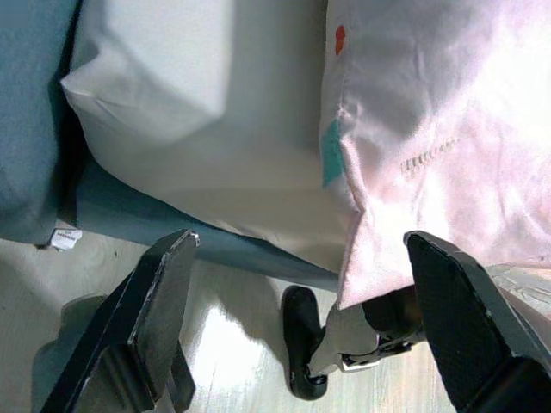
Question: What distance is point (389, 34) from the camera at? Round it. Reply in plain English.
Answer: 17cm or so.

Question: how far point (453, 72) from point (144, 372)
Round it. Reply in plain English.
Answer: That's roughly 17cm.

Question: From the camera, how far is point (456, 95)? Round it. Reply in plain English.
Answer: Point (456, 95) sits about 16cm away.

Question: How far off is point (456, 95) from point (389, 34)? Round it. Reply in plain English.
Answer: Straight line: 4cm.

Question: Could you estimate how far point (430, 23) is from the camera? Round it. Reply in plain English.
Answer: It's 16cm away.

